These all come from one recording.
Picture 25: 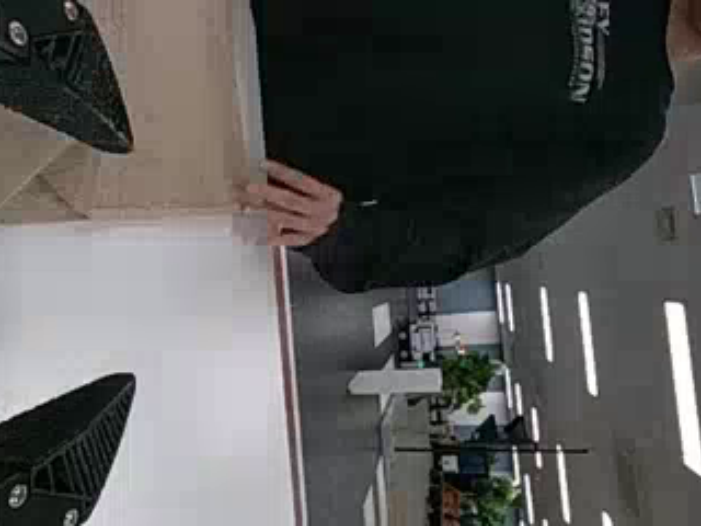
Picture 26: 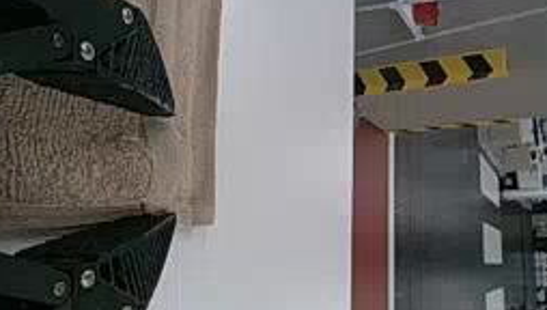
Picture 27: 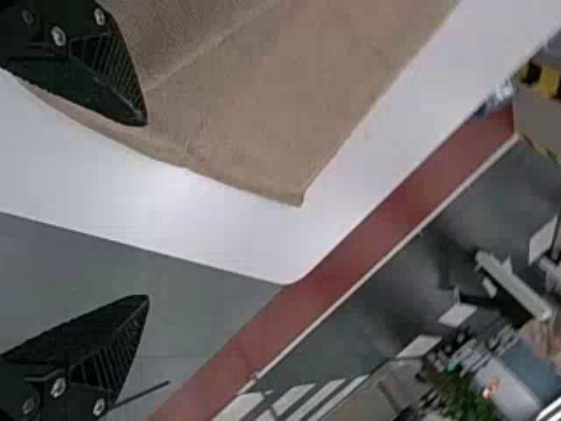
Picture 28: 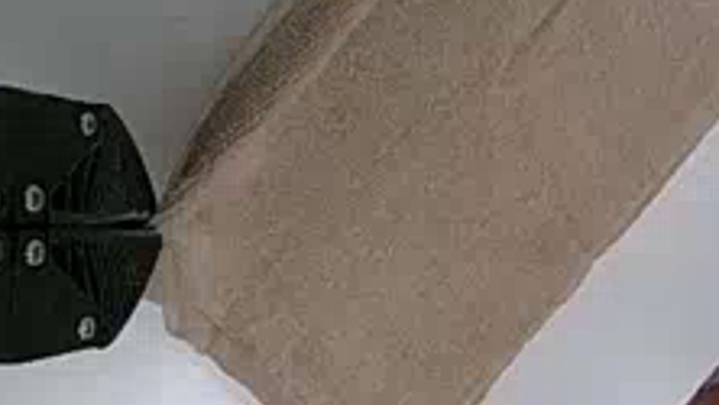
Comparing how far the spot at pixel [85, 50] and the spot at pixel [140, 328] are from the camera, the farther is the spot at pixel [140, 328].
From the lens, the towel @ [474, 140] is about 0.37 metres away.
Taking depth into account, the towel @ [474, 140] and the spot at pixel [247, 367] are 0.16 metres apart.
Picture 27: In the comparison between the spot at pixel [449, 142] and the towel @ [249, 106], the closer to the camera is the towel @ [249, 106].
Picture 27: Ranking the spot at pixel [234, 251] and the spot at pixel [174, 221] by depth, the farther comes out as the spot at pixel [234, 251].
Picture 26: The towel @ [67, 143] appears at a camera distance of 0.18 metres.
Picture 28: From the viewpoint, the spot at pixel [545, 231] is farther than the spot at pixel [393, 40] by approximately 0.08 metres.
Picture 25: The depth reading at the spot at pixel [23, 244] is 0.26 metres.
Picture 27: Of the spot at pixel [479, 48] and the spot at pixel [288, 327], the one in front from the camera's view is the spot at pixel [479, 48].
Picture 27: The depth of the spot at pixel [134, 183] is 0.35 metres.
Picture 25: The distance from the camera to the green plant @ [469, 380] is 9.20 metres.
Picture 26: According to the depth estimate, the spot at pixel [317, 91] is 0.35 metres from the camera.
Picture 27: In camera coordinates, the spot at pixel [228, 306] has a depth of 2.45 metres.
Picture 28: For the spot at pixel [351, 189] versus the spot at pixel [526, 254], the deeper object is the spot at pixel [526, 254].
